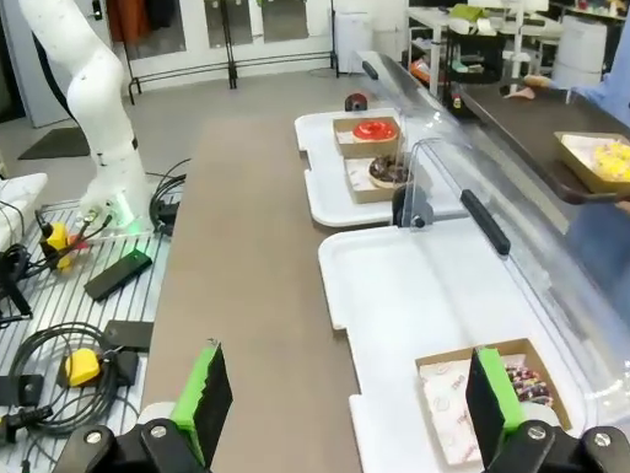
The camera is separated from point (348, 374) by 502 millimetres.
The camera is separated from point (199, 323) by 578 millimetres.
The camera is separated from point (265, 414) by 463 millimetres.
The camera is separated from point (268, 53) by 4324 millimetres.
The camera is separated from point (165, 154) by 3052 millimetres.
The camera is separated from point (560, 33) by 2807 millimetres.
